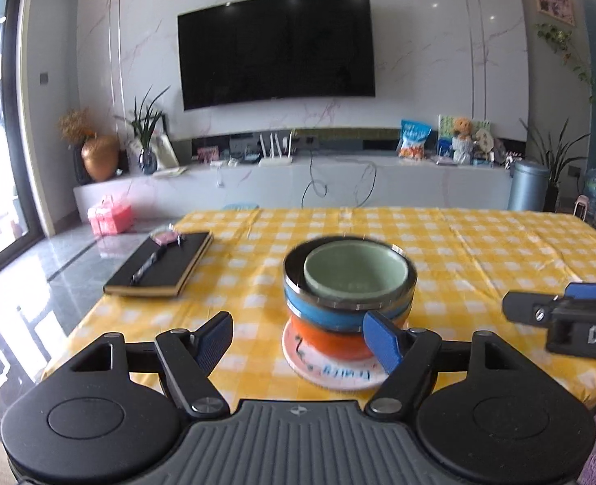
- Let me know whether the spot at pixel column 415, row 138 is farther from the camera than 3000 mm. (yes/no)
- no
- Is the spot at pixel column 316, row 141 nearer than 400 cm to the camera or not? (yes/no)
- yes
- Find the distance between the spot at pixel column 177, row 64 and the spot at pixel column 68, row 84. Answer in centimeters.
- 100.9 cm
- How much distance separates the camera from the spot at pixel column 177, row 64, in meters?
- 1.544 m
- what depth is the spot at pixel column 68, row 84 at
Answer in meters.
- 1.581 m
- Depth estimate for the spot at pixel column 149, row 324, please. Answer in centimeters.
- 35.1 cm
